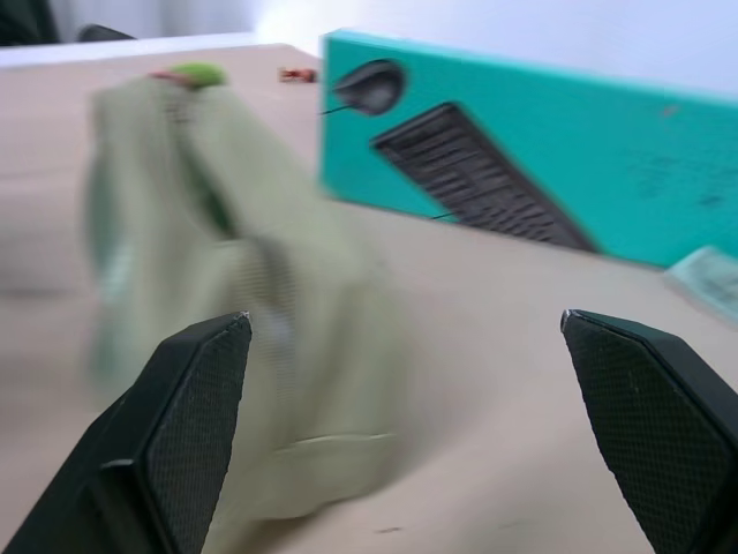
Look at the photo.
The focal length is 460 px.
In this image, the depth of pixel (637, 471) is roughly 7.6 cm.
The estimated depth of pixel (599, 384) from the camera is 8.8 cm.
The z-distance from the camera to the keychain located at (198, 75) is 19.4 cm.
